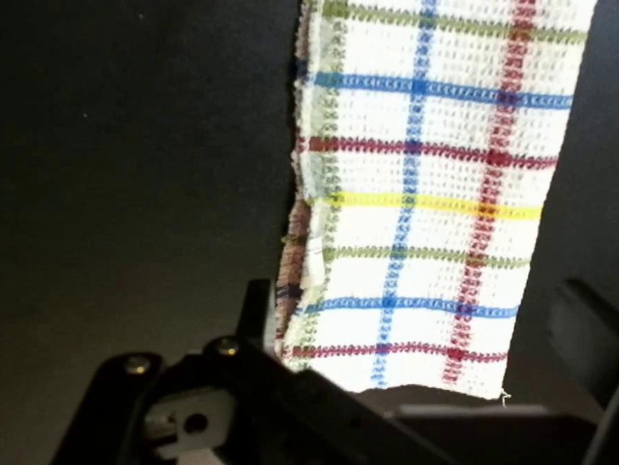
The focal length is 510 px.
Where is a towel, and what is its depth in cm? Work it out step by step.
Position in the image: (437, 81)
Edges: (297, 182), (543, 201)
Span in the image = √((543 - 297)² + (201 - 182)²) = 247 px
Real span ≈ 13.0 cm
Distance from the camera = focal length · real span / span in the image = 510 · 13.0 / 247 = 26.8 cm
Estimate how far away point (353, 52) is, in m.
0.235
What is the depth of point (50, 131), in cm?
22.6
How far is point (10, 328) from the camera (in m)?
0.250
